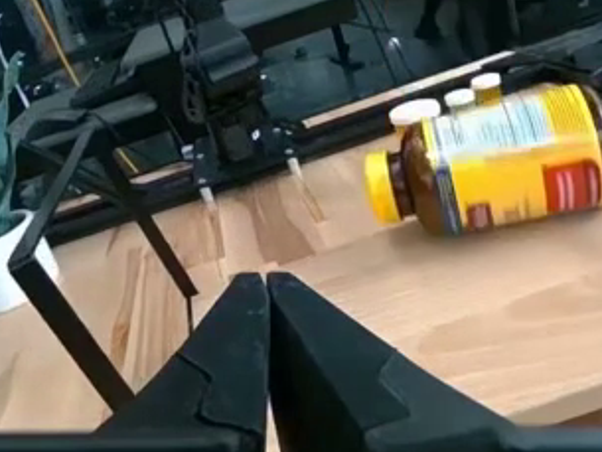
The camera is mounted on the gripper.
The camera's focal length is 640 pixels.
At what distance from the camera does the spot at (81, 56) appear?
Roughly 135.0 inches
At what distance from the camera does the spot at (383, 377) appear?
Roughly 2.8 inches
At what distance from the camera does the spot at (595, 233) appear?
Roughly 14.7 inches
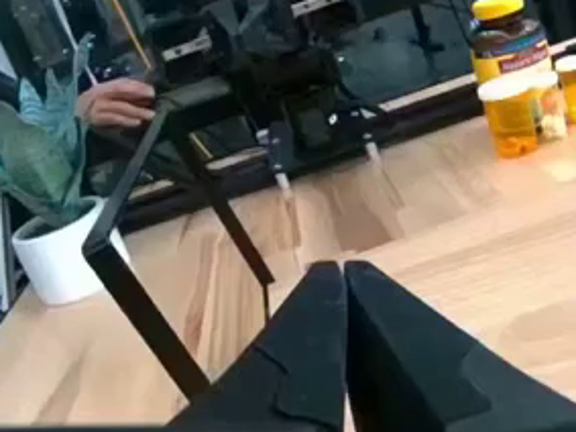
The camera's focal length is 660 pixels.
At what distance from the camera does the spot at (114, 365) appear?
Roughly 20.3 inches
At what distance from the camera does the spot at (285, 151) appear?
Roughly 30.5 inches
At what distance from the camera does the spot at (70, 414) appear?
Roughly 18.7 inches
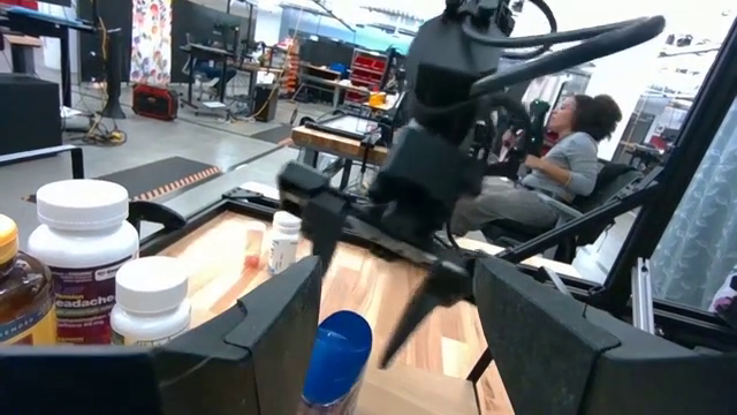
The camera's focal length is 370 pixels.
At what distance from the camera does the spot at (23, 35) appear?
Roughly 108.1 inches
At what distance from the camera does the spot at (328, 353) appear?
Roughly 8.7 inches
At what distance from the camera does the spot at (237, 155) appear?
Roughly 149.4 inches
